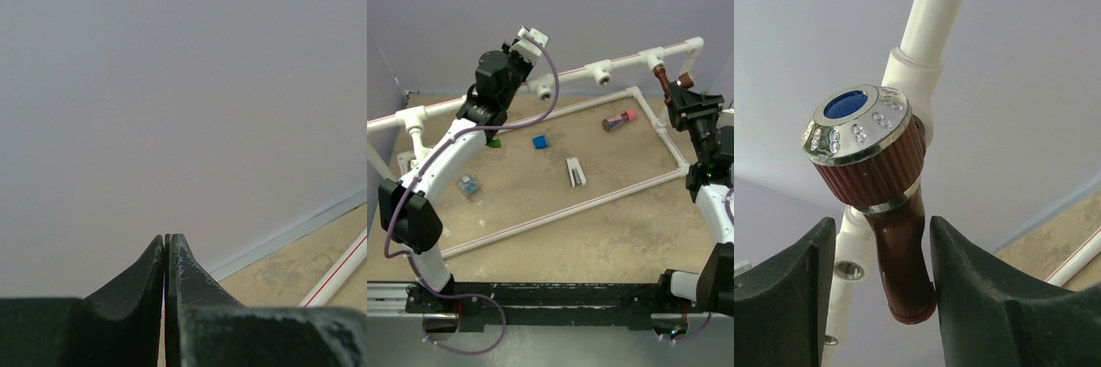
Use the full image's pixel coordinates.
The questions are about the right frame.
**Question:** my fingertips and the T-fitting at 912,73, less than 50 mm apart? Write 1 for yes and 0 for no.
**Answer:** 0

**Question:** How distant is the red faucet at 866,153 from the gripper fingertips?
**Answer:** The fingertips are 5.1 cm from the red faucet at 866,153.

